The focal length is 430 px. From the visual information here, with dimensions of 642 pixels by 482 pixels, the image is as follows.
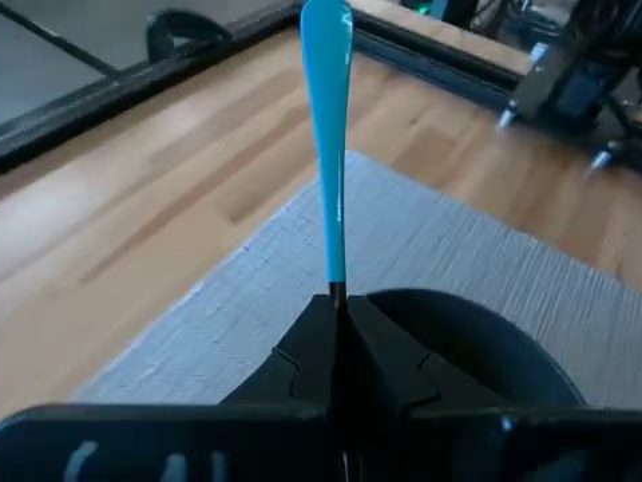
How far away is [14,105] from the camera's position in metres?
1.797

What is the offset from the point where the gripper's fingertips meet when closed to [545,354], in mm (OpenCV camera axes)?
(109, 38, 115)

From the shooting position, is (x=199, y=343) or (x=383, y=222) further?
(x=383, y=222)

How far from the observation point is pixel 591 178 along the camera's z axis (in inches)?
18.01

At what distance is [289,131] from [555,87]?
11.41 inches

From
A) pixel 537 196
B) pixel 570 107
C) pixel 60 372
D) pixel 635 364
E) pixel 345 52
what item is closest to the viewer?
pixel 345 52

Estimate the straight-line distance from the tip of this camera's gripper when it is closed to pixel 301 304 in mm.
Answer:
203

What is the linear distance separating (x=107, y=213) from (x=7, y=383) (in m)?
0.144

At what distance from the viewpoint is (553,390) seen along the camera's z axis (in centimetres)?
22.2

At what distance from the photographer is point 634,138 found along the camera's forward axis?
47.5cm

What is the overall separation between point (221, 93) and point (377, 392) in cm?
46.1

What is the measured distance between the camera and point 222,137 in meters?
0.426

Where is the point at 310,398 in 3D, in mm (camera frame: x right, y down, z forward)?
(-1, 22, 60)

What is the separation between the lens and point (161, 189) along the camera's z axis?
0.367 metres

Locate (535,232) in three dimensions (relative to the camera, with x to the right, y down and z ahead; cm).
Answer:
(19.2, -0.8, 39.3)

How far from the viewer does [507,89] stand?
53.2cm

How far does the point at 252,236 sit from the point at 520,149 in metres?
0.317

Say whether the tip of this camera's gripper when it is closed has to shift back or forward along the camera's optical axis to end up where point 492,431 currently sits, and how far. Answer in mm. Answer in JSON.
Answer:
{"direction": "back", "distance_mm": 70}

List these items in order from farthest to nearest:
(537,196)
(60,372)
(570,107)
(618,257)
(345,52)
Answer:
(570,107) > (537,196) > (618,257) > (60,372) > (345,52)

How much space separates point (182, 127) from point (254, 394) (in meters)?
0.412

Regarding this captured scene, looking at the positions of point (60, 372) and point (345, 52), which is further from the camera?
point (60, 372)

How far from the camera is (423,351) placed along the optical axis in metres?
0.077

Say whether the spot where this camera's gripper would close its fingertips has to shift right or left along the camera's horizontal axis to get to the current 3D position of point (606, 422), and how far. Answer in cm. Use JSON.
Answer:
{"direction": "right", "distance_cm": 1.7}

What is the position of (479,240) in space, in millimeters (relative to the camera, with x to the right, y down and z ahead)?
(136, -1, 377)

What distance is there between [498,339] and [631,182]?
34.2 centimetres

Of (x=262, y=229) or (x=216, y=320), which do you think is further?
(x=262, y=229)

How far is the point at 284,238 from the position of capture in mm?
348
